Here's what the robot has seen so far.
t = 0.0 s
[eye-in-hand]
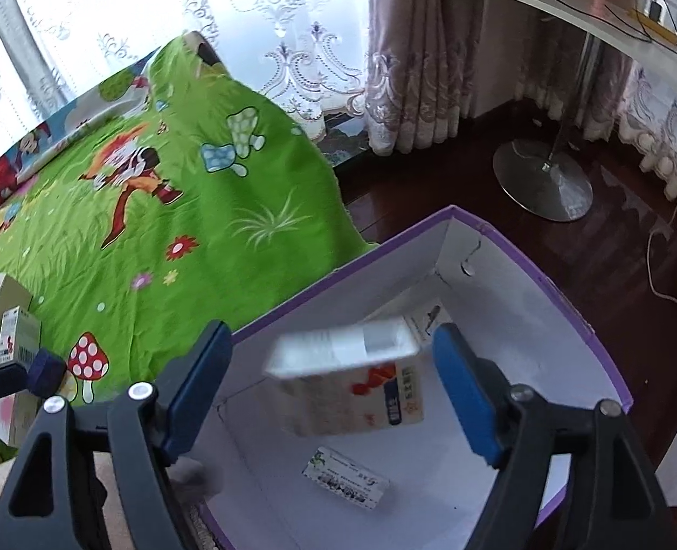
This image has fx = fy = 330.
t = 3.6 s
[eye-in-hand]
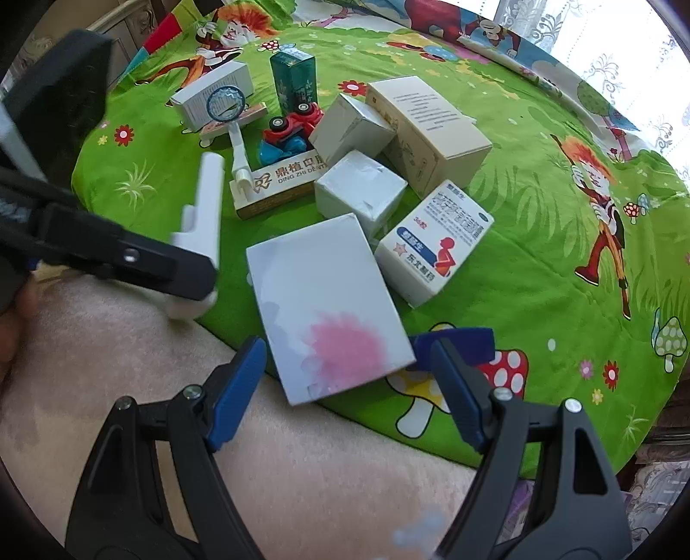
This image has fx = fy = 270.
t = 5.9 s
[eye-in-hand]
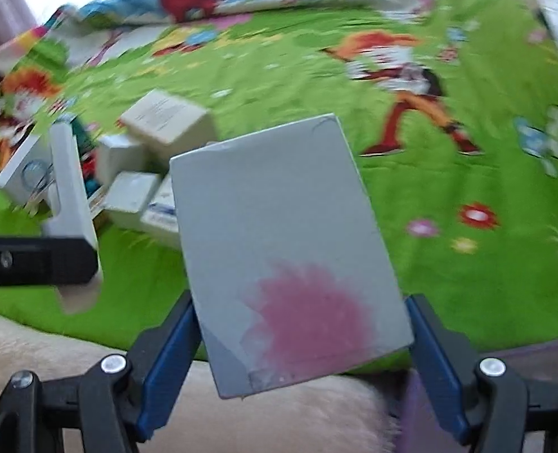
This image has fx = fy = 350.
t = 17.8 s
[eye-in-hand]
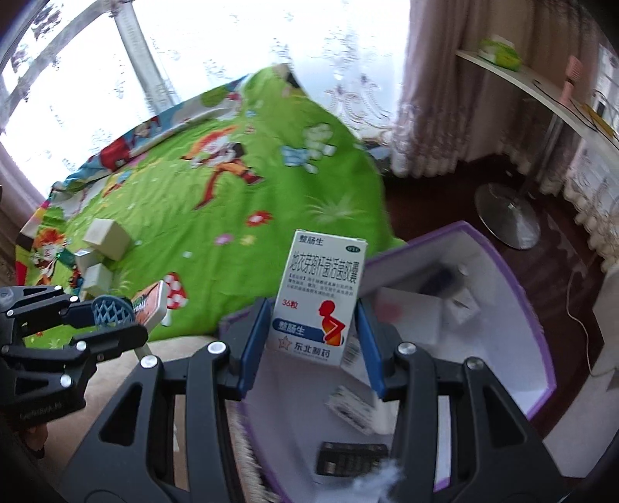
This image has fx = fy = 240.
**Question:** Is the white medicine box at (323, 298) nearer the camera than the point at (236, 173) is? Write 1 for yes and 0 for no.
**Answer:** 1

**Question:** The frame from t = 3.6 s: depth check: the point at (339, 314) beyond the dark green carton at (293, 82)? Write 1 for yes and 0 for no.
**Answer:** 0

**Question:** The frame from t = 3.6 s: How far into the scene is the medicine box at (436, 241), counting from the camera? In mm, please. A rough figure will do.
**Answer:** about 138 mm

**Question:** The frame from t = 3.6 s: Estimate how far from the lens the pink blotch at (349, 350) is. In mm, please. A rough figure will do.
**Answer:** about 122 mm

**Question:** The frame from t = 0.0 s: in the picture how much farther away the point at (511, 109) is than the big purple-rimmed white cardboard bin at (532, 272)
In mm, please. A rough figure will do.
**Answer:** about 968 mm

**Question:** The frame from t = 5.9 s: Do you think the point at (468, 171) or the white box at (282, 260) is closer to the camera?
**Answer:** the white box at (282, 260)

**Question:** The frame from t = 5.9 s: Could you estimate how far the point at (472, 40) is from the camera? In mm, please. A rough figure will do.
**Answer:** about 329 mm

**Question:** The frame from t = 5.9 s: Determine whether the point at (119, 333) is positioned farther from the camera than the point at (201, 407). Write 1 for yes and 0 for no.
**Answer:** 1

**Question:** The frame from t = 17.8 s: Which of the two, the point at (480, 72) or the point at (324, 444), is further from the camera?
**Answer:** the point at (480, 72)

